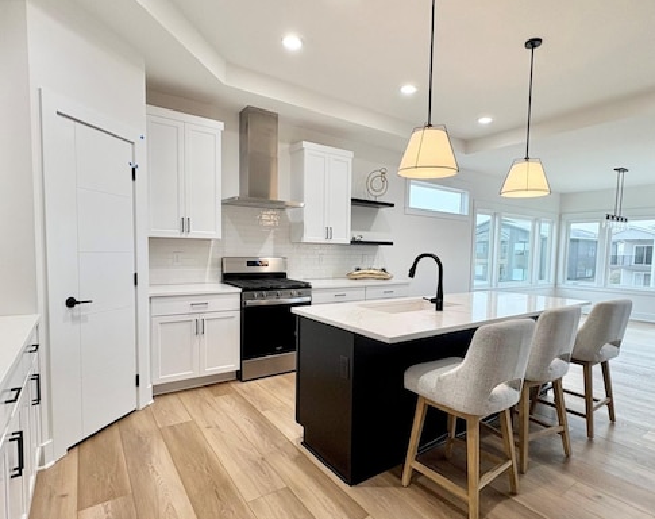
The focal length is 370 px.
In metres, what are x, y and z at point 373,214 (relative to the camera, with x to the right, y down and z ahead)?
(0.66, -0.64, 5.36)

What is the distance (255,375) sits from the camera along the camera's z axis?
3567 millimetres

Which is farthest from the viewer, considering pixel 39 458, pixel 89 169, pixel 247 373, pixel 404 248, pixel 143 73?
pixel 404 248

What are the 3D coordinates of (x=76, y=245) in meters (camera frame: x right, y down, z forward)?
(-1.58, -0.08, 2.30)

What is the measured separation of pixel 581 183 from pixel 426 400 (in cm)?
759

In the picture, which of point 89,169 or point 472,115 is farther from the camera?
point 472,115

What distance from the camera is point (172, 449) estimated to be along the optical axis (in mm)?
2299

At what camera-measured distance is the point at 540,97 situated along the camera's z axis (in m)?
3.96

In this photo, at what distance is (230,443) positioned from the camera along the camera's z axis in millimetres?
2384

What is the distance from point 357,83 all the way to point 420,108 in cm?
100

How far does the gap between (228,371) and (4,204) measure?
214cm

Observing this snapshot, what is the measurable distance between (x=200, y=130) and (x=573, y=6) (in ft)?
9.84

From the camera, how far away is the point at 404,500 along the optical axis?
6.16ft

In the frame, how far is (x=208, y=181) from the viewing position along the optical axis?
139 inches

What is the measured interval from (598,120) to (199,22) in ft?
13.5

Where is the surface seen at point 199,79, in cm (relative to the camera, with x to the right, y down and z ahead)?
(-113, -157, 330)

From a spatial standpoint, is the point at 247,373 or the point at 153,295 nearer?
the point at 153,295

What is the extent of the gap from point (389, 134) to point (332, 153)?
0.84m

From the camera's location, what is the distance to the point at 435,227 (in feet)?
20.3

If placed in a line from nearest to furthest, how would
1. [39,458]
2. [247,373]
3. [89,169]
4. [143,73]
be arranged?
[39,458]
[89,169]
[143,73]
[247,373]

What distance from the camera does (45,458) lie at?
2072mm

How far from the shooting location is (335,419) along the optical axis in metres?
2.07

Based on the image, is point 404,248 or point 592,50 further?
point 404,248
